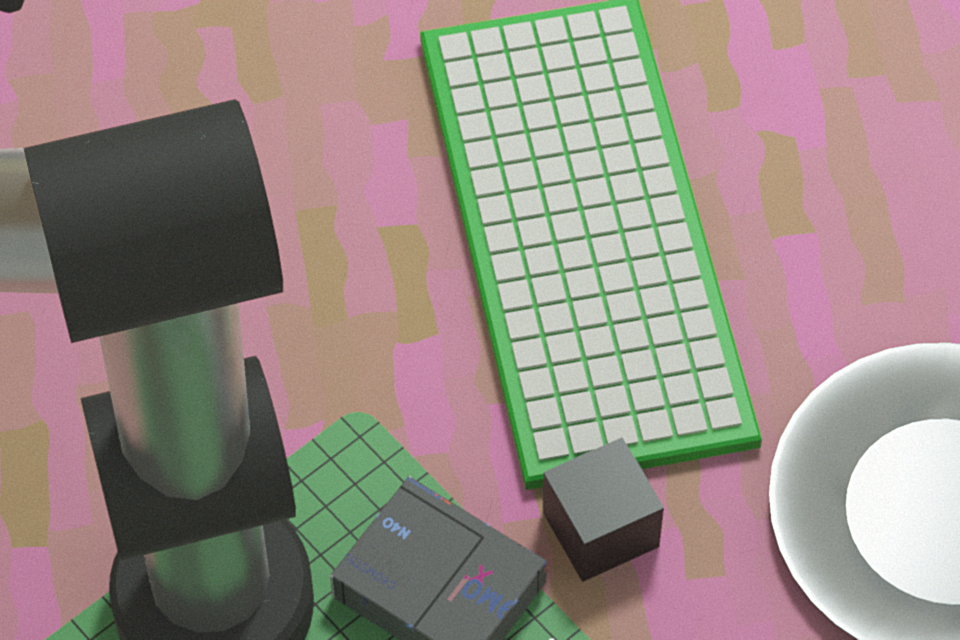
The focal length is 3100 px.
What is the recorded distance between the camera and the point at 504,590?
1.604 meters

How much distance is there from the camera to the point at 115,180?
119.7 cm

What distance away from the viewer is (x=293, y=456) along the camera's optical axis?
5.496 feet

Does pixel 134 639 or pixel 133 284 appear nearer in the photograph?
pixel 133 284

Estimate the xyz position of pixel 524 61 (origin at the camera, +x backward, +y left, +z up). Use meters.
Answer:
(-1.786, -0.026, 0.149)

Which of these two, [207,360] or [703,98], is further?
[703,98]

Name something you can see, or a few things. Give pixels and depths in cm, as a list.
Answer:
- cube (602, 509): 160.7 cm

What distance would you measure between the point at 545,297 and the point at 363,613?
21.0cm

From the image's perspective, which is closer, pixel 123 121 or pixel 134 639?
pixel 134 639

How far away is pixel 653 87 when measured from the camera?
1.781 meters

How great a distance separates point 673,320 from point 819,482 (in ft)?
0.402

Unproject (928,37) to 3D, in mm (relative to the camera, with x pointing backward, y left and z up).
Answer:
(-1816, -263, 166)

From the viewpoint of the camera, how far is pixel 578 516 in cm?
160.5

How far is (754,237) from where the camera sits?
174.6cm

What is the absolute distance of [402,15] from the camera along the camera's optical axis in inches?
71.81

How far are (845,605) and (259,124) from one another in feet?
1.460

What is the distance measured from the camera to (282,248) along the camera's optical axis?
1.742 meters

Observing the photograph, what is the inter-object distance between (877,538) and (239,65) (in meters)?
0.468
